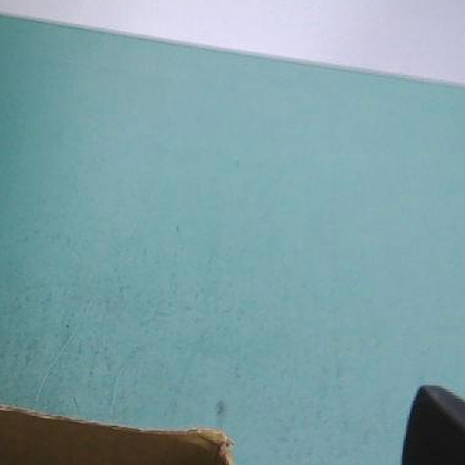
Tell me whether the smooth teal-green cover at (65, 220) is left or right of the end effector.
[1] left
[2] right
[1] left
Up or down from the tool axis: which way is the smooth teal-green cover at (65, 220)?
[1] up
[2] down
[2] down
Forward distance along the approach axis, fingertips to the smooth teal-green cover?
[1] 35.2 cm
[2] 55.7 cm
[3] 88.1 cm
[1] 35.2 cm
